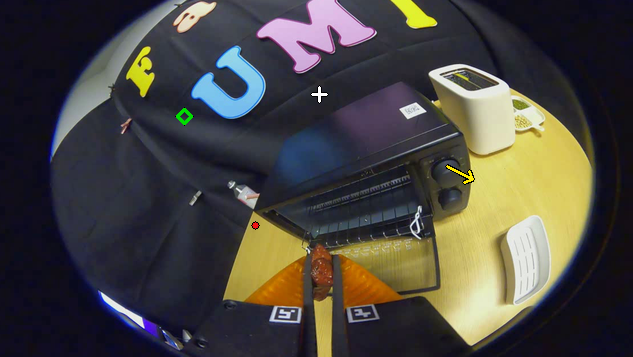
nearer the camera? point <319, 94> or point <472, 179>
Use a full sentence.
For point <319, 94> versus point <472, 179>, closer to the camera is point <472, 179>.
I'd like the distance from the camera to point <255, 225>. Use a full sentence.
In this image, the depth of point <255, 225> is roughly 69.4 cm.
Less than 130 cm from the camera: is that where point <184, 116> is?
yes
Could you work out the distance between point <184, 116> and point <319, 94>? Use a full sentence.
As the crow flies, point <184, 116> to point <319, 94> is 65.0 cm.
